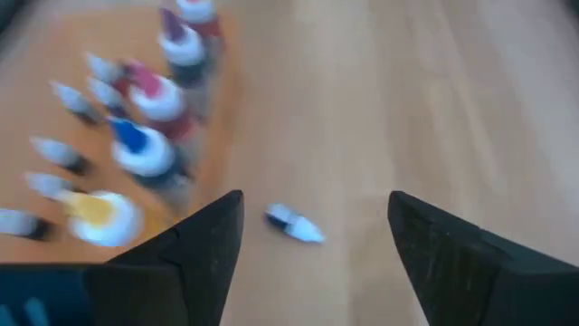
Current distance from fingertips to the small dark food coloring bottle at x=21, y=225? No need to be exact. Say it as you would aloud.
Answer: two hundred forty-nine millimetres
